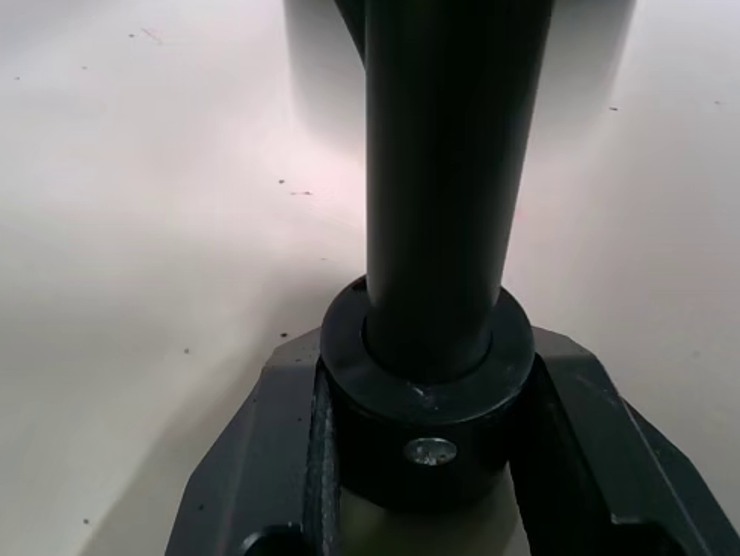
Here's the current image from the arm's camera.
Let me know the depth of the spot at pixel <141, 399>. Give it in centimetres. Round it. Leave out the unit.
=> 10
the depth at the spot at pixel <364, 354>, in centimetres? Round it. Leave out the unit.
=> 8
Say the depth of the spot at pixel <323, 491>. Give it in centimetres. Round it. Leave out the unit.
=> 6
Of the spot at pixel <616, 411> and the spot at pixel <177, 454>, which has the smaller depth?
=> spot at pixel <616, 411>
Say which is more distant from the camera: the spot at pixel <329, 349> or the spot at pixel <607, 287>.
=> spot at pixel <607, 287>
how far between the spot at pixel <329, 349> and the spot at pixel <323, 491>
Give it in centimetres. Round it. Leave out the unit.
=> 2
